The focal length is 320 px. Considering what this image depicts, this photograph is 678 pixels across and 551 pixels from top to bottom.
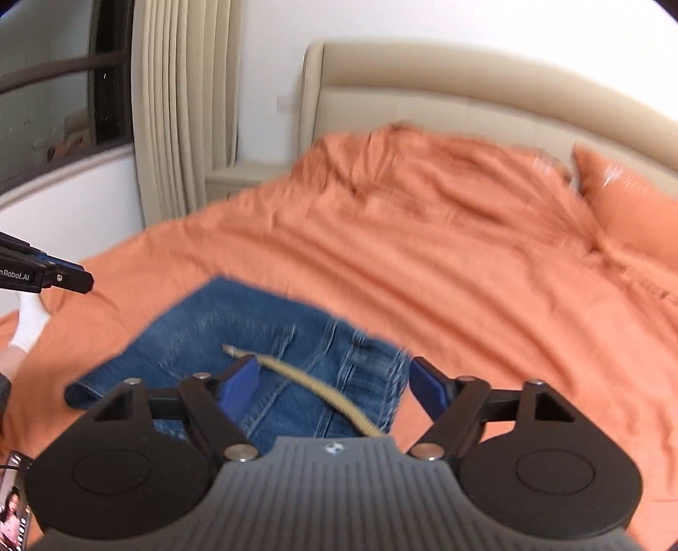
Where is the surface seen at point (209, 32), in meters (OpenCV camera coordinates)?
(-0.593, -1.152, 1.002)

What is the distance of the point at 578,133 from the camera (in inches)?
31.81

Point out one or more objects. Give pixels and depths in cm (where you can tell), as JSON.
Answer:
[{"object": "jeans", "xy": [254, 339], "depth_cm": 36.0}, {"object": "phone", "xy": [13, 500]}, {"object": "drawstring", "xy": [314, 382], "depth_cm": 29.8}]

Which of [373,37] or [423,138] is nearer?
[423,138]

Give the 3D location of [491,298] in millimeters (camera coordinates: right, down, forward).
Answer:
(252, 23, 479)

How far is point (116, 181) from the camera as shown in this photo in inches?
40.21

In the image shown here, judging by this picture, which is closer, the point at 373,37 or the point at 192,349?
the point at 192,349

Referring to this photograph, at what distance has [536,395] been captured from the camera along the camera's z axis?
78 millimetres

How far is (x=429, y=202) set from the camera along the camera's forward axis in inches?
31.20

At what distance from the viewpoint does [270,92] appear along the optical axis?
1.350 m

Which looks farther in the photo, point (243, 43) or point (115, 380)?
point (243, 43)

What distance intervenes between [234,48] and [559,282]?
166.7 centimetres

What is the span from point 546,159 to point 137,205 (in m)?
1.615

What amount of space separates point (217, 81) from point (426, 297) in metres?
1.414

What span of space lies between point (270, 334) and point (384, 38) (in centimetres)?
128.2

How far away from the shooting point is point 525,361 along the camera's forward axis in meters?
0.368

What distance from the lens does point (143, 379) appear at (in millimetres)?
290

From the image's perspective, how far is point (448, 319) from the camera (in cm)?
43.9
